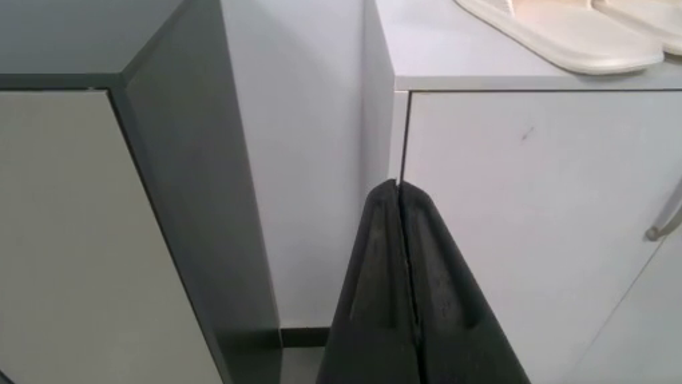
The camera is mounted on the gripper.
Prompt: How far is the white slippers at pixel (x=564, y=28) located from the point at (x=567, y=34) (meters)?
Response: about 0.007 m

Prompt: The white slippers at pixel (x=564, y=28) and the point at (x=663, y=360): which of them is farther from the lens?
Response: the point at (x=663, y=360)

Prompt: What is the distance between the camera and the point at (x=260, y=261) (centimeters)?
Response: about 50.1 cm

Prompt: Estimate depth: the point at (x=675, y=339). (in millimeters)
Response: about 350 mm

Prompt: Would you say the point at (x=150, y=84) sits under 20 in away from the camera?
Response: yes

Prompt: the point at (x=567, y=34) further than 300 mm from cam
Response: no

